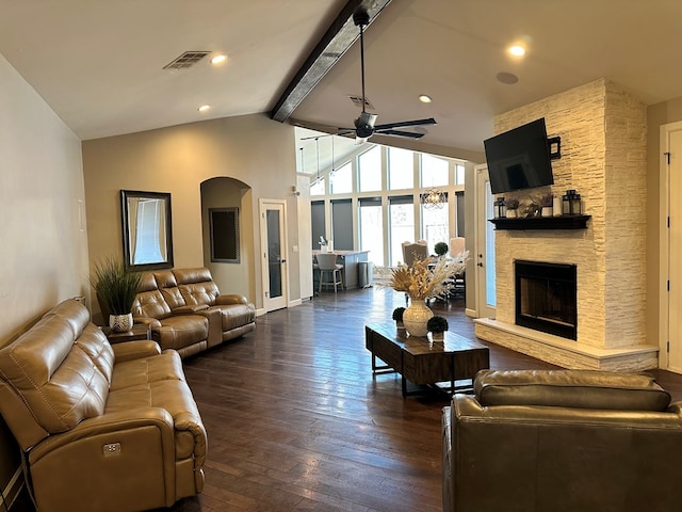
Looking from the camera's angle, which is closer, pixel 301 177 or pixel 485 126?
pixel 485 126

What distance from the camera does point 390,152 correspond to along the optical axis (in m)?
12.6

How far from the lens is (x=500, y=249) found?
19.3 ft

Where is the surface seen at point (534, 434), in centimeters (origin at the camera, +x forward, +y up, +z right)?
(175, -67, 73)

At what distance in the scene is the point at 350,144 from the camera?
1281 cm

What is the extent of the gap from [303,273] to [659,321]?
21.0 ft

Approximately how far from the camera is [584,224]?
4559mm

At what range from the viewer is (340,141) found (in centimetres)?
1230

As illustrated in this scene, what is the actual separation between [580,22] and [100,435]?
428 cm

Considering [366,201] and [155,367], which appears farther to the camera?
[366,201]

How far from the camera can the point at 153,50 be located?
11.9 ft

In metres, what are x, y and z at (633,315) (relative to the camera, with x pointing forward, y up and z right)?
(4.60, -0.58, 2.88)

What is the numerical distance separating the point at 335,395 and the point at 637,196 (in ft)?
11.4

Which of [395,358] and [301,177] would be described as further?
[301,177]

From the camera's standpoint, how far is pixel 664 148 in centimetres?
443

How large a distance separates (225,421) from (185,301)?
3.05 meters

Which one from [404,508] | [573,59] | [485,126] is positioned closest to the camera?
[404,508]

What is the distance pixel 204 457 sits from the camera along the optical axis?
2.43m

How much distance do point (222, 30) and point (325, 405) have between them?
3.18 m

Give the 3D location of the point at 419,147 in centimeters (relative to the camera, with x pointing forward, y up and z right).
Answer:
(784, 182, 132)

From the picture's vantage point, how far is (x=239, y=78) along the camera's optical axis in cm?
545

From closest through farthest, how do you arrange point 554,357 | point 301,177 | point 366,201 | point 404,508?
point 404,508, point 554,357, point 301,177, point 366,201

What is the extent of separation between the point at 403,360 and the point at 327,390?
0.80 meters
